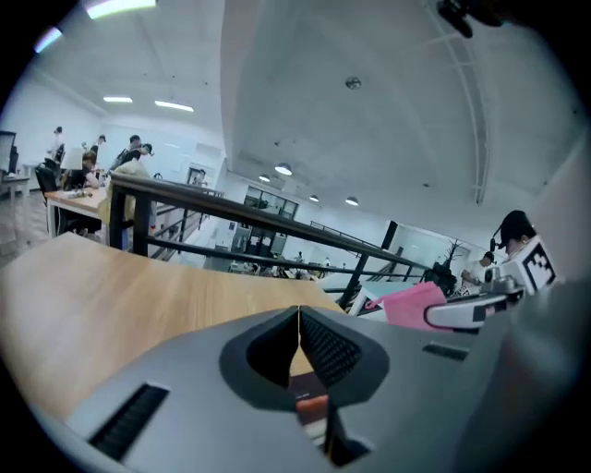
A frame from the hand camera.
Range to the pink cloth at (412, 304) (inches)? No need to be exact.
It's 5 inches away.

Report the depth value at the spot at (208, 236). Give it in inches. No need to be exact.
Estimated at 103 inches.

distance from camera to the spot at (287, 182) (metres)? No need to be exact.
Looks like 6.01 metres.

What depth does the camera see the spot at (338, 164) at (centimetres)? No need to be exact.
About 432 centimetres from the camera.

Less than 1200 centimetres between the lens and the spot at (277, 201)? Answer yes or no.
yes

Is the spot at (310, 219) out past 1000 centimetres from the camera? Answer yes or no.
no

